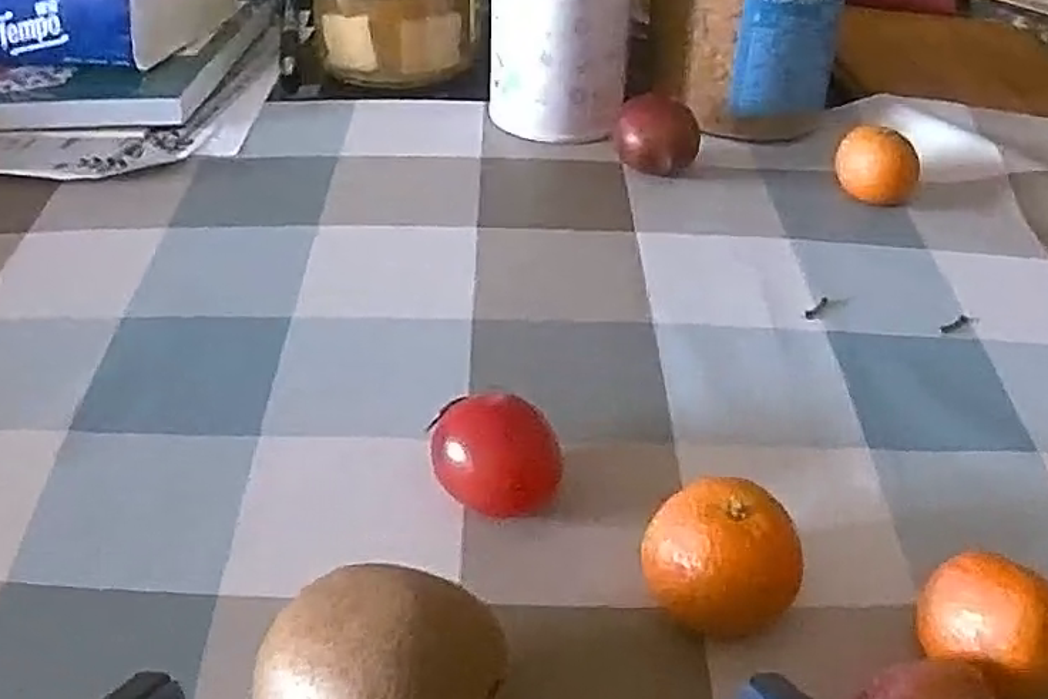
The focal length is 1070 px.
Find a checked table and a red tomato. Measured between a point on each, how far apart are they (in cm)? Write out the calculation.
Checked table: at (32, 424), depth ≈ 33.5 cm
Red tomato: at (497, 452), depth ≈ 29.0 cm
Difference across the image ≈ 15.4 cm
Depth difference = 33.5 - 29.0 = 4.5 cm
Distance = sqrt(difference across the image^2 + depth difference^2) = sqrt(15.4^2 + 4.5^2) = 16.0 cm
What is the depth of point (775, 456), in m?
0.33
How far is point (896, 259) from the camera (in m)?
0.42
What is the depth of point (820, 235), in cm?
42.9
